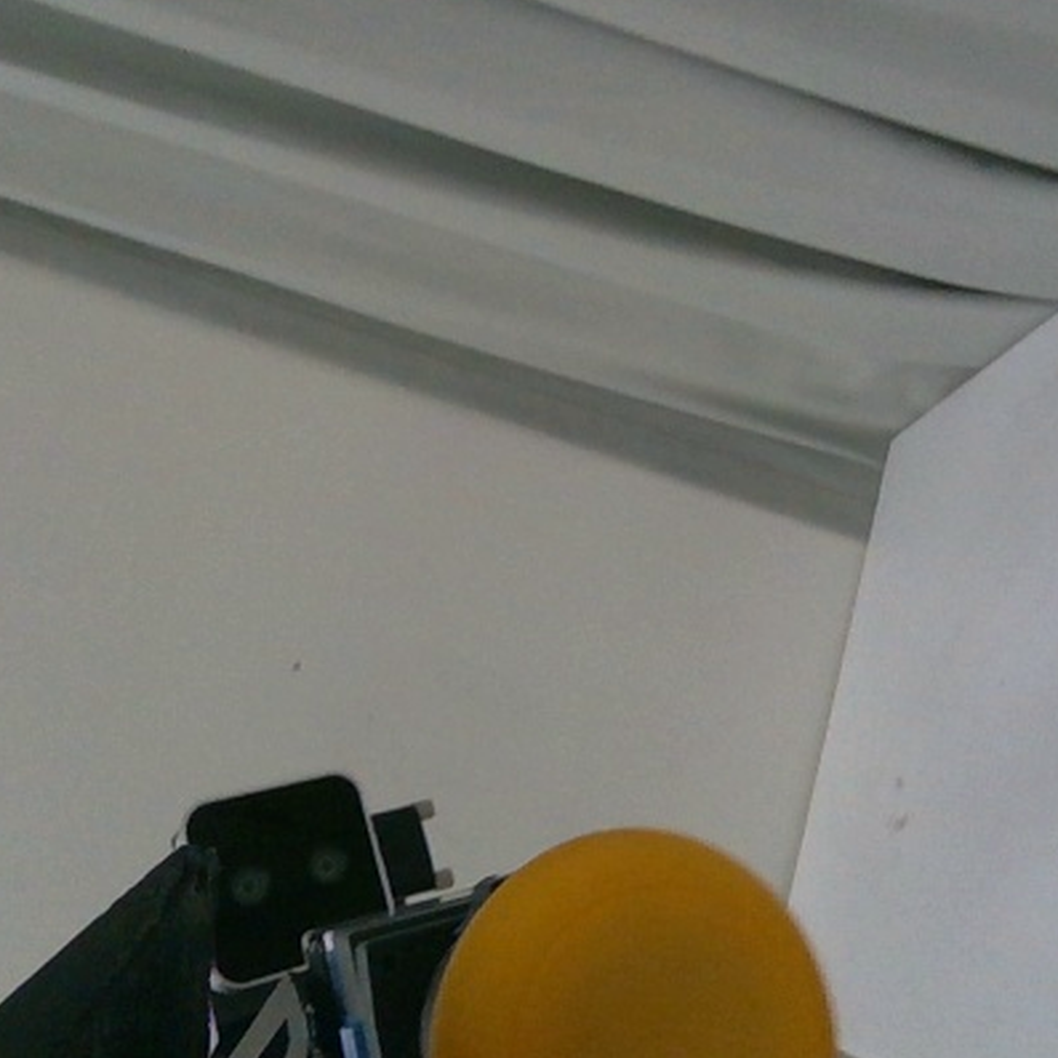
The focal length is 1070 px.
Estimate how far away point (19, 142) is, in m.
0.721
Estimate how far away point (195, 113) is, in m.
0.639
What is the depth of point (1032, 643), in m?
0.596
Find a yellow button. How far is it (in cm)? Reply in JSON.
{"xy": [632, 1051], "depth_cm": 8.3}
